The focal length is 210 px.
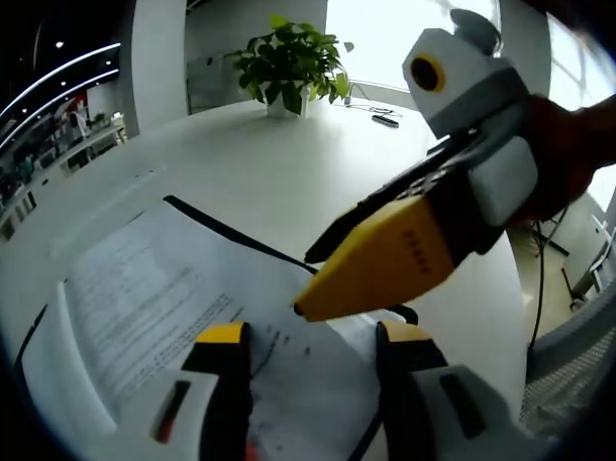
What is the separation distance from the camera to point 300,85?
1.613 ft

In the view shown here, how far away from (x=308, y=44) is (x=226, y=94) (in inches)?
100.60

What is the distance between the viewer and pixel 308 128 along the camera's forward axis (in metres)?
0.505

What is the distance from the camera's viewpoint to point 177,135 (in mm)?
513

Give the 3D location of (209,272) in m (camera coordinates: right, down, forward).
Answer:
(-0.077, 0.033, 0.152)

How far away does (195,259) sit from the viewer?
16.1 centimetres

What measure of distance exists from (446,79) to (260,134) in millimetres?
454

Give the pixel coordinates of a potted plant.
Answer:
(291, 70)

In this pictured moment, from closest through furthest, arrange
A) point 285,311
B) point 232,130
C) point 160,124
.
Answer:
point 285,311 < point 232,130 < point 160,124

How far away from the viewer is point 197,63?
2091 millimetres

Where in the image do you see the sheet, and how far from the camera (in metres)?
(149,299), 0.125 metres

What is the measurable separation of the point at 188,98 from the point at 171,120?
86.3 centimetres

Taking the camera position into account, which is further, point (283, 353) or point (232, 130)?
point (232, 130)

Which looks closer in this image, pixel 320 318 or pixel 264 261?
pixel 320 318

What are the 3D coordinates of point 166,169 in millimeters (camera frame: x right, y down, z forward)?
(-263, -111, 319)

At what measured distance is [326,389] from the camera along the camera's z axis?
90mm

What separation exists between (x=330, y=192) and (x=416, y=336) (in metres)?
0.204

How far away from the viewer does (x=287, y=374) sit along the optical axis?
0.097 m

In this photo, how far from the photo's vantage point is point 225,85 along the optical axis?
2.237 m
